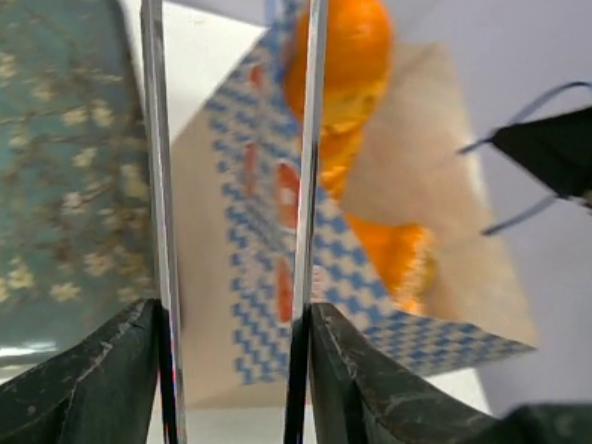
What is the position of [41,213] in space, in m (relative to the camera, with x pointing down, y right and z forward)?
(-0.008, -0.235, 0.527)

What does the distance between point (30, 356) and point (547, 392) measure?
0.671 metres

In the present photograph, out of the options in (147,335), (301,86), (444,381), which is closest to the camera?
(147,335)

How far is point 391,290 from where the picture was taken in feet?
1.390

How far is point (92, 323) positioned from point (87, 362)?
1.474 ft

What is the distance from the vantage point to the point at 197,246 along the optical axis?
0.566 metres

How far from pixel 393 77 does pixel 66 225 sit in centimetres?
33.3

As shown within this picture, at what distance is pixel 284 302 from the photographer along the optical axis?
442mm

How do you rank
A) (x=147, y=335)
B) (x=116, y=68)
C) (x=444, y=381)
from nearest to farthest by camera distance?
(x=147, y=335)
(x=116, y=68)
(x=444, y=381)

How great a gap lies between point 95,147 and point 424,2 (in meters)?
0.599

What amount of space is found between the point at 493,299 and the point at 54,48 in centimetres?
49.9

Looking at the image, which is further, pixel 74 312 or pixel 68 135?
pixel 68 135

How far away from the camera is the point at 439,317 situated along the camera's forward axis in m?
0.491

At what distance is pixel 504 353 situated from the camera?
45.6 cm

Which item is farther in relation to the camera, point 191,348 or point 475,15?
point 475,15

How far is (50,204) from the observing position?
0.536 meters

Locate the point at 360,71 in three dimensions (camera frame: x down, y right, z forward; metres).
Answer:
(-0.097, 0.041, 0.391)

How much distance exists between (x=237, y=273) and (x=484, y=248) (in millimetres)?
202

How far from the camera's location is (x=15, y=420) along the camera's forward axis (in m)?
0.072

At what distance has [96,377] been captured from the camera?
0.307 feet

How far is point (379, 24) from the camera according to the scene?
1.261 ft

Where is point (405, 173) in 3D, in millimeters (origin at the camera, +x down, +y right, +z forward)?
(-43, 96, 534)

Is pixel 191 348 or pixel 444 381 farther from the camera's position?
pixel 444 381
